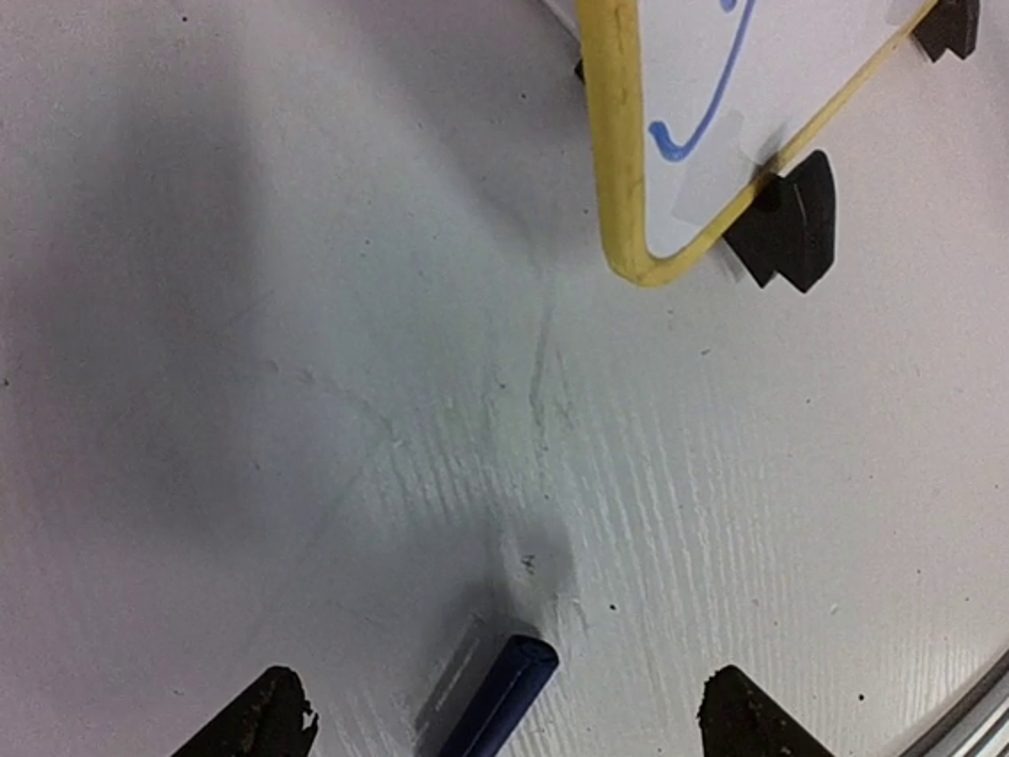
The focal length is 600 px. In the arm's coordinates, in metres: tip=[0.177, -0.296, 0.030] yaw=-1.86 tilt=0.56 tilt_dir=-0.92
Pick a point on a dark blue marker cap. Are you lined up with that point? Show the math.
Dark blue marker cap: at (527, 660)
Going straight down, the gripper lands at: (458, 627)
Offset right in the image ≈ 0.013 m
Offset up in the image ≈ -0.005 m
Image right, in the arm's axes = (cos(yaw), sin(yaw)) = (cos(-1.86), sin(-1.86)) = (-0.285, -0.958)
Image up, in the arm's axes = (-sin(yaw), cos(yaw)) = (0.958, -0.285)
Move = offset right × image right + offset up × image up = 0.013 × (-0.285, -0.958) + (-0.005) × (0.958, -0.285) = (-0.008, -0.011) m
Target = tip + move = (0.177, -0.296) + (-0.008, -0.011) = (0.169, -0.307) m
Distance to move = √((-0.008)² + (-0.011)²) = 0.014 m
Lined up (within 0.02 m)? 0.014 < 0.02, so yes
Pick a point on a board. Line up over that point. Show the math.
Board: at (715, 75)
Going straight down, the gripper lands at: (458, 627)
Offset right in the image ≈ 0.024 m
Offset up in the image ≈ 0.099 m
Image right, in the arm's axes = (cos(yaw), sin(yaw)) = (cos(-1.86), sin(-1.86)) = (-0.285, -0.958)
Image up, in the arm's axes = (-sin(yaw), cos(yaw)) = (0.958, -0.285)
Move = offset right × image right + offset up × image up = 0.024 × (-0.285, -0.958) + 0.099 × (0.958, -0.285) = (0.088, -0.051) m
Target = tip + move = (0.177, -0.296) + (0.088, -0.051) = (0.265, -0.347) m
Distance to move = √(0.088² + (-0.051)²) = 0.102 m
Already lined up (within 0.02 m)? 0.102 ≥ 0.02, so no
